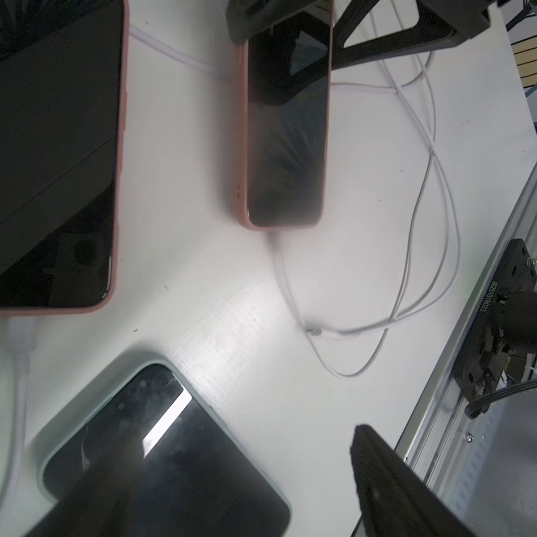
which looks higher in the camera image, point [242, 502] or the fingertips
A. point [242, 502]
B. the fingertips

B. the fingertips

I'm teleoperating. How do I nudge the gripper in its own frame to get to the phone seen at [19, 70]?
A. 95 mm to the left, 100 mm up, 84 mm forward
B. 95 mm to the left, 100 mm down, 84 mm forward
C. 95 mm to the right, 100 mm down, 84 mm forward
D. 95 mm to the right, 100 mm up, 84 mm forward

A. 95 mm to the left, 100 mm up, 84 mm forward

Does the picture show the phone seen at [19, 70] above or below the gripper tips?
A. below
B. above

B. above

